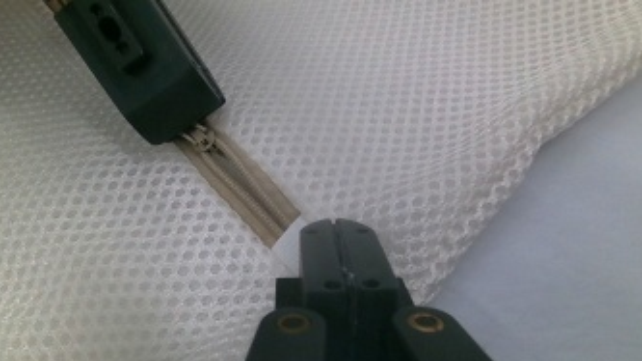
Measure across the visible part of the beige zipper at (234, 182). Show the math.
Physical size: about 1.2 cm
Endpoints: (221, 196), (255, 164)
Size in pixels = sqrt((255 - 221)^2 + (196 - 164)^2) = 47 px
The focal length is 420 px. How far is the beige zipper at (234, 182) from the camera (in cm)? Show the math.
Distance from the camera = focal length * physical size / size in pixels = 420 * 1.2 / 47 = 10.7 cm
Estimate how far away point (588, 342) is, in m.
0.111
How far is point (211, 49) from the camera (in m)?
0.160
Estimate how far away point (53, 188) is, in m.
0.106
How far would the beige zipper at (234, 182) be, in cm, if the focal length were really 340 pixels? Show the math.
Distance from the camera = focal length * physical size / size in pixels = 340 * 1.2 / 47 = 8.7 cm
